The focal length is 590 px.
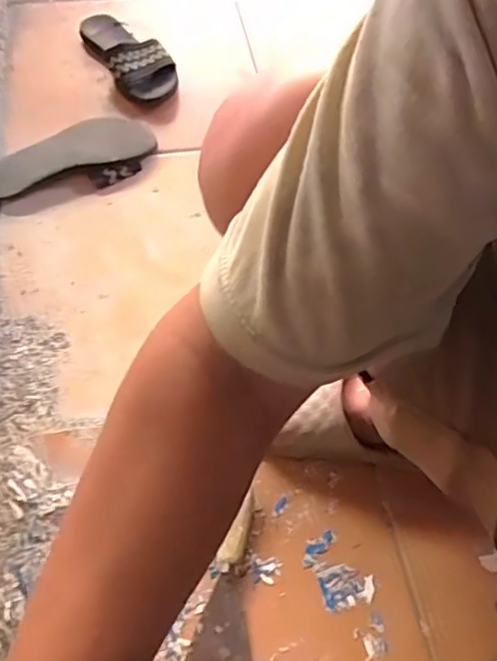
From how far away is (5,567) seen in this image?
1.715ft

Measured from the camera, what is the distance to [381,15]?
0.20m

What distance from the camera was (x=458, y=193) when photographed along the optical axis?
194 millimetres

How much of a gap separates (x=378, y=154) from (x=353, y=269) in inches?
1.57

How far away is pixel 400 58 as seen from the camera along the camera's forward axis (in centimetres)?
19.2

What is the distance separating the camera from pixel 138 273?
0.73 m

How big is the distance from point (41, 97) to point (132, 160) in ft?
0.71

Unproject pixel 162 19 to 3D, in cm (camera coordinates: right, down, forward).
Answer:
(-14.4, -51.6, 96.4)

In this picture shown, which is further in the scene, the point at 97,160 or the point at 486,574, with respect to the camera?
the point at 97,160

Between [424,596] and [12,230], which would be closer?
[424,596]

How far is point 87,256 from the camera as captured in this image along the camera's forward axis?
2.359 feet

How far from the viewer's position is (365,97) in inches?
7.97

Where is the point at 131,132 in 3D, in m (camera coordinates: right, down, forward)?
(-0.164, -0.277, 0.808)

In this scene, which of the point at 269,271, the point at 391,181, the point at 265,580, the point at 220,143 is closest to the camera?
the point at 391,181

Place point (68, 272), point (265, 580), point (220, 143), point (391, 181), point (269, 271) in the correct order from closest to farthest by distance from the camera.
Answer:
1. point (391, 181)
2. point (269, 271)
3. point (220, 143)
4. point (265, 580)
5. point (68, 272)

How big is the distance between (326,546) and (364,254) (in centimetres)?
42.2

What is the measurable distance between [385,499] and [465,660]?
147 millimetres

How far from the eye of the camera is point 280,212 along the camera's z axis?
0.23m

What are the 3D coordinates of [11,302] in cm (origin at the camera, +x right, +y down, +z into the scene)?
(-27.8, -3.3, 67.2)

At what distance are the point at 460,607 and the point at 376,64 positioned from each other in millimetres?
511

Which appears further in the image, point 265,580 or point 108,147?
point 108,147

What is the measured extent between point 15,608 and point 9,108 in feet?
2.24

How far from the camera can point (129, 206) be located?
0.76 m
